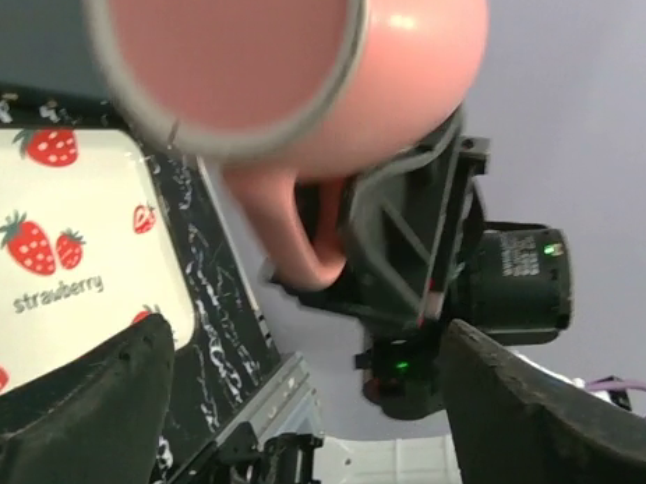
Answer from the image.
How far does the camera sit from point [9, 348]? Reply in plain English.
The camera sees point [9, 348] at a depth of 498 mm.

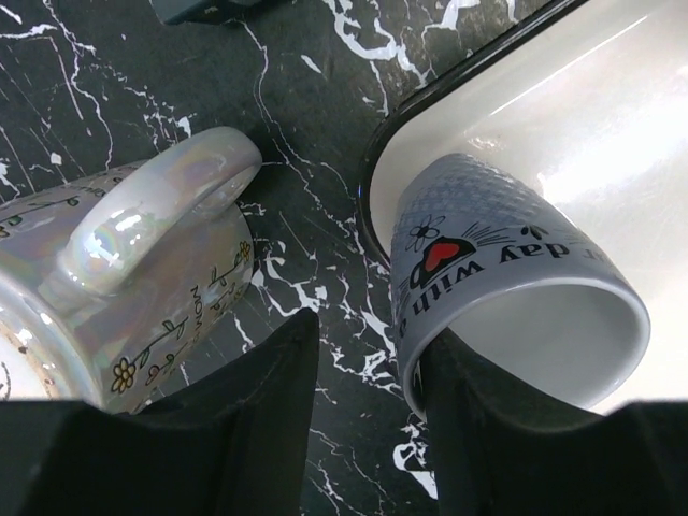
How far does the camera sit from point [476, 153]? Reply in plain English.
The camera sees point [476, 153] at a depth of 190 mm.

